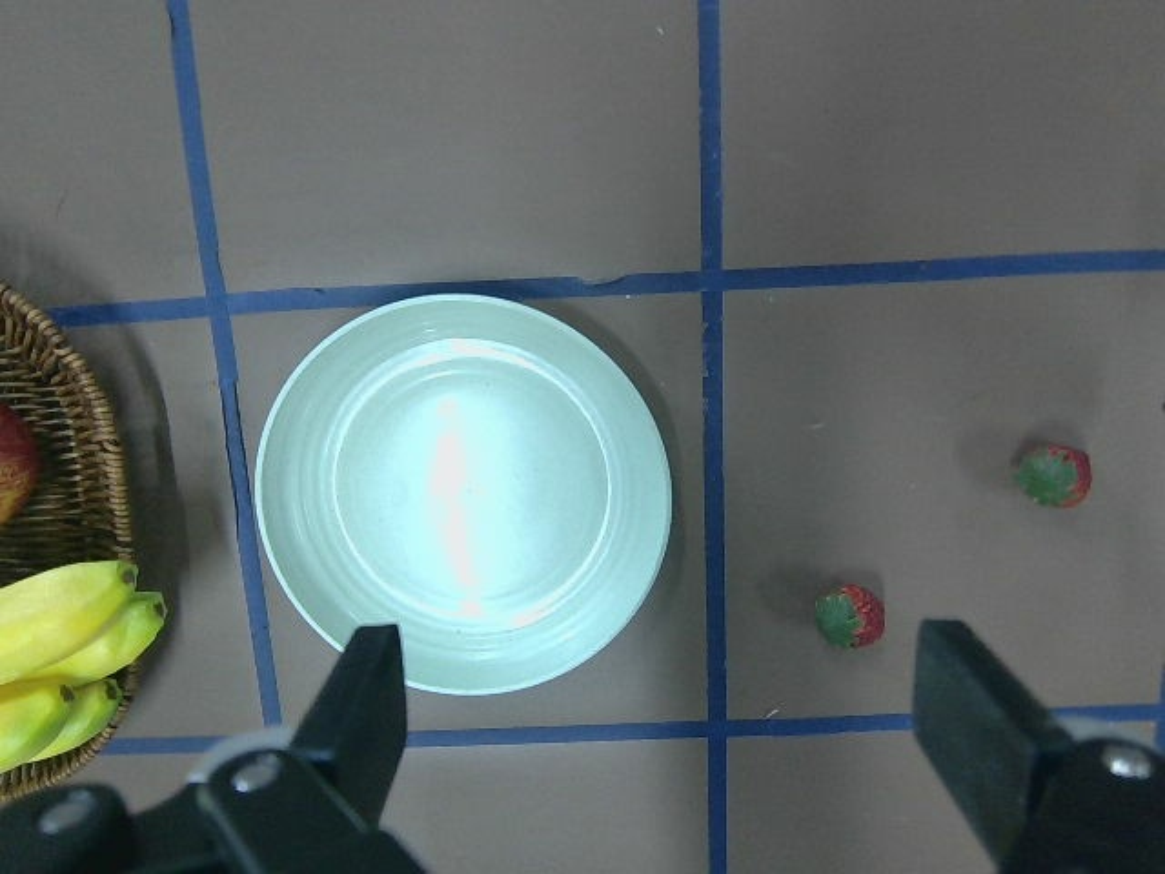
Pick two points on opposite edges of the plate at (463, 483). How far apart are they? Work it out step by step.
Actual span ≈ 19.8 cm
Edges: (279, 397), (650, 587)
Span in pixels = √((650 - 279)² + (587 - 397)²) = 417 px
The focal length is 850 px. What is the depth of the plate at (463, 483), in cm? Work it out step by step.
Depth = focal length · actual span / span in pixels = 850 · 19.8 / 417 = 40.4 cm
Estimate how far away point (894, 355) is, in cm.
41.2
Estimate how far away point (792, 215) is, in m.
0.399
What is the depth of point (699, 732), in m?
0.457
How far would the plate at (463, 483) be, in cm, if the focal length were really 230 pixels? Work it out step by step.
Depth = focal length · actual span / span in pixels = 230 · 19.8 / 417 = 10.9 cm
